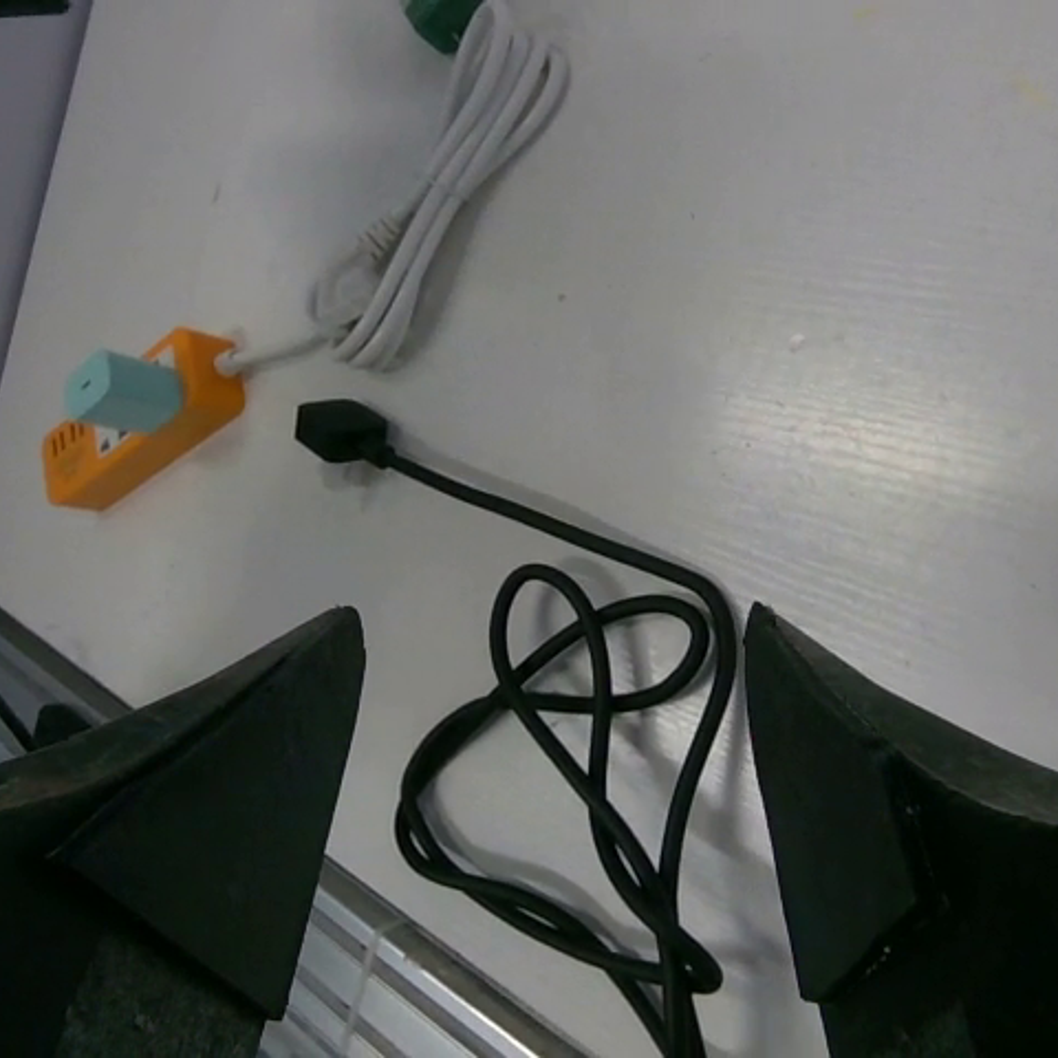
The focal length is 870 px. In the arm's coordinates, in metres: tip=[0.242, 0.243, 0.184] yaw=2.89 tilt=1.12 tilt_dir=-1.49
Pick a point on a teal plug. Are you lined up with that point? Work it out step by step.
Teal plug: pixel (117, 391)
Where the gripper would land if lowered vertically: (853, 640)
Gap right in the picture ≈ -0.343 m
Gap up in the picture ≈ 0.127 m
Picture right, in the arm's axes = (cos(yaw), sin(yaw)) = (cos(2.89), sin(2.89)) = (-0.969, 0.249)
Picture up, in the arm's axes = (-sin(yaw), cos(yaw)) = (-0.249, -0.969)
Move = gap right * picture right + gap up * picture up = -0.343 * (-0.969, 0.249) + 0.127 * (-0.249, -0.969) = (0.301, -0.208) m
Goal = tip + move = (0.242, 0.243) + (0.301, -0.208) = (0.543, 0.035) m
Distance to move = sqrt(0.301^2 + (-0.208)^2) = 0.366 m
Lined up (within 0.02 m)? 0.366 >= 0.02, so no
